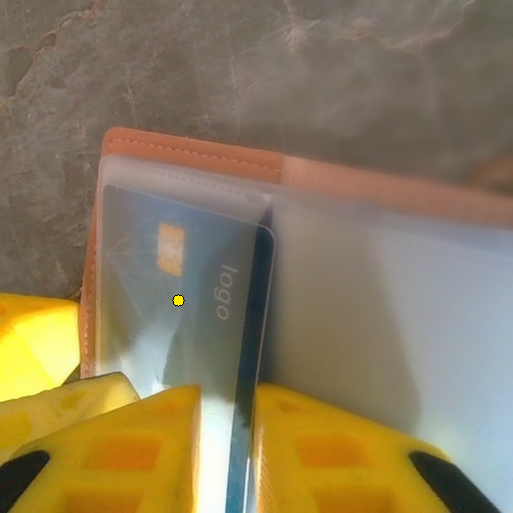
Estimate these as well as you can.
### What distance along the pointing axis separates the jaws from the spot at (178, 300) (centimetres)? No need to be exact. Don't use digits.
Two centimetres.

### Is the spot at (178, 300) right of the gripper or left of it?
Left.

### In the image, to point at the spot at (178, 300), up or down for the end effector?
Up.

